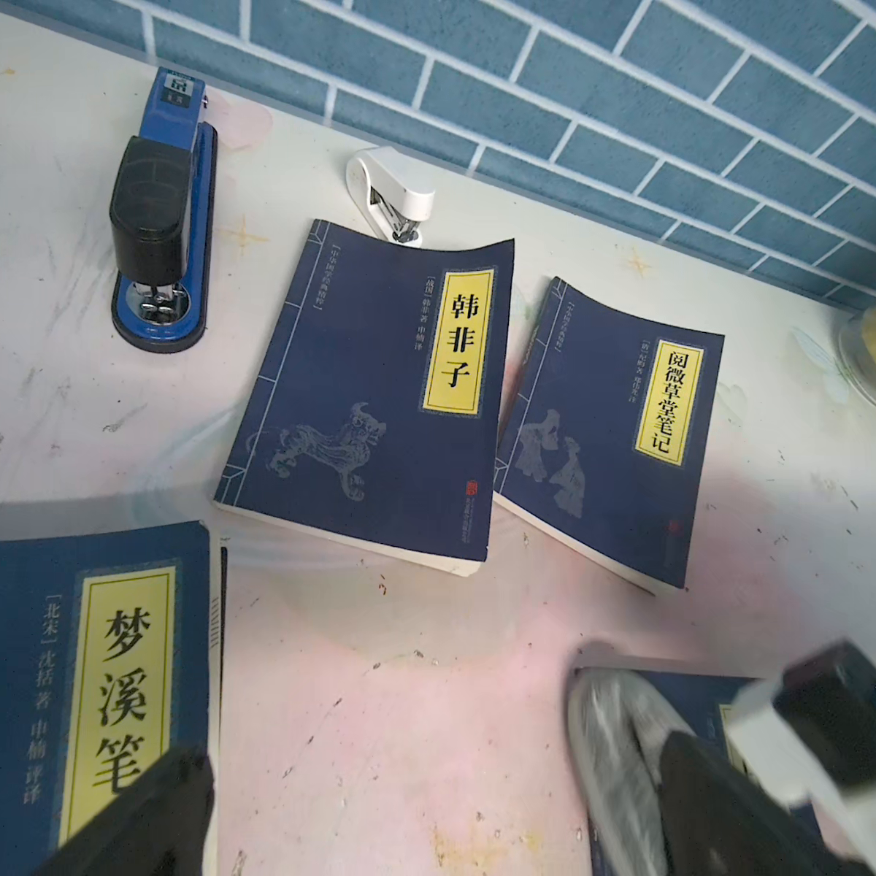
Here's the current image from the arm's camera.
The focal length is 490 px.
Operator: Would a person carrying the small white stapler located at 389,187 over to the blue stapler located at 166,180 have to move it toward the right or the left side of the photo?
Robot: Left
Operator: Judging by the image, which way, down or up, should the book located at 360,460 go to reach the small white stapler located at 389,187?
Robot: Up
Operator: With the book held still, would the gripper need to move right to line up with it? Answer yes or no.
Robot: No
Operator: To be placed on the blue stapler located at 166,180, does the book have to go down or up in the frame?
Robot: Up
